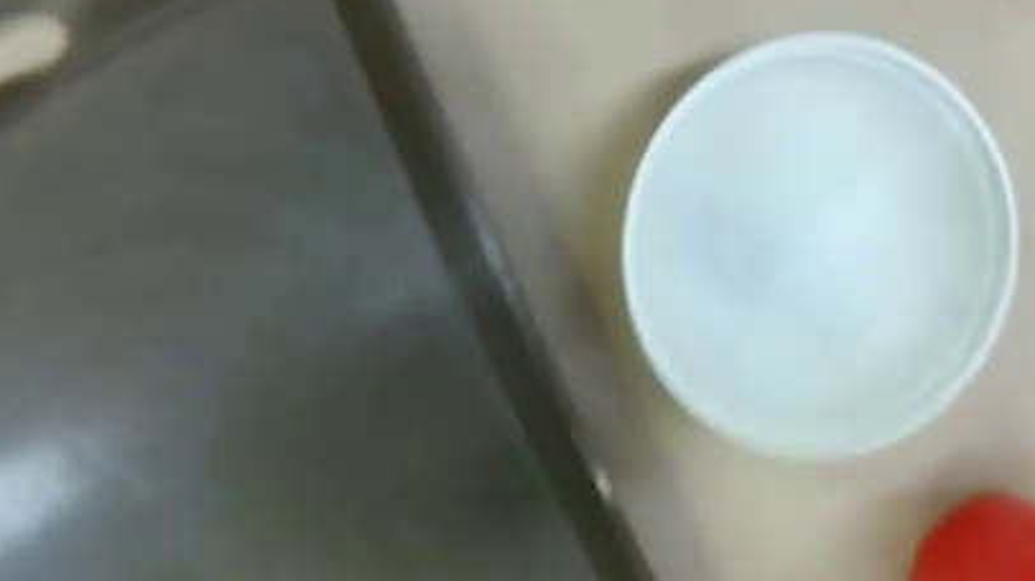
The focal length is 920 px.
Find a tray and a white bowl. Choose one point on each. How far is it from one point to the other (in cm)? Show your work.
Tray: pixel (207, 429), depth ≈ 26.1 cm
White bowl: pixel (819, 222), depth ≈ 30.2 cm
Gap across the image ≈ 20.2 cm
Depth gap = 30.2 - 26.1 = 4.1 cm
Distance = sqrt(gap across the image^2 + depth gap^2) = sqrt(20.2^2 + 4.1^2) = 20.6 cm
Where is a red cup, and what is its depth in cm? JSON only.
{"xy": [1005, 549], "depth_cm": 27.7}
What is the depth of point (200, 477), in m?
0.262
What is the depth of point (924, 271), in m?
0.301
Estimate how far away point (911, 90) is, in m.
0.289
